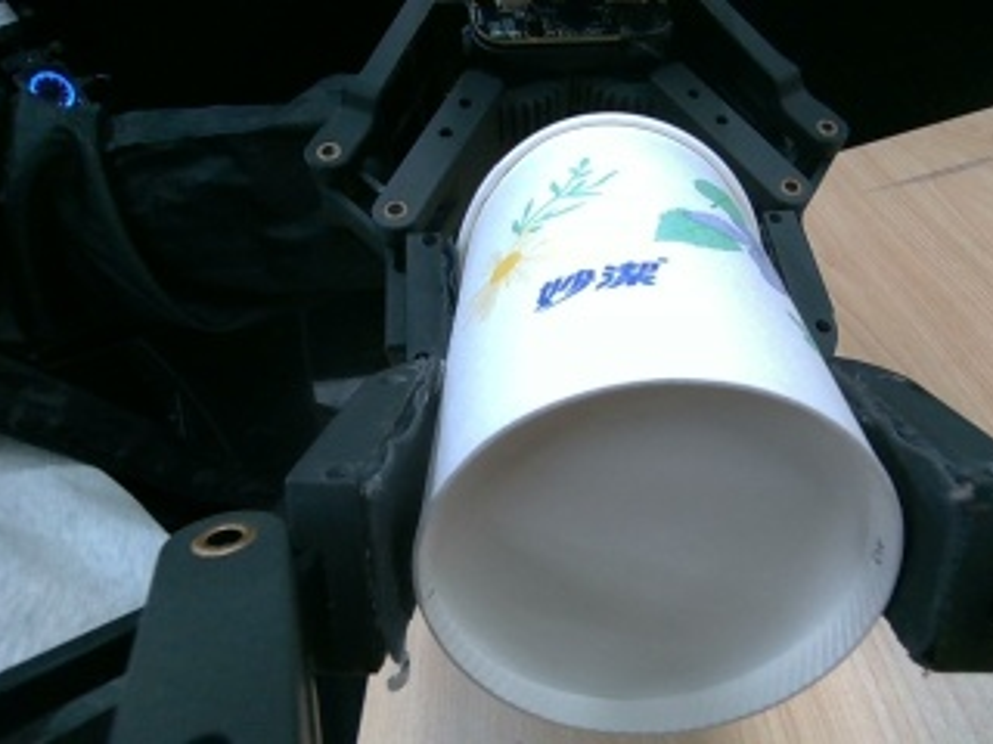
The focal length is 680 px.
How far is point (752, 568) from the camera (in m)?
0.075
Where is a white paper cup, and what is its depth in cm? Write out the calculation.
Position in the image: (662, 531)
Opposite edges: (420, 537), (808, 341)
Span in pixels = √((808 − 420)² + (537 − 341)²) = 435 px
Real span ≈ 4.8 cm
Distance = focal length × real span ÷ span in pixels = 680 × 4.8 ÷ 435 = 7.5 cm
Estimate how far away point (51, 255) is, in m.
0.335
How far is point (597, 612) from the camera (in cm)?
7.7
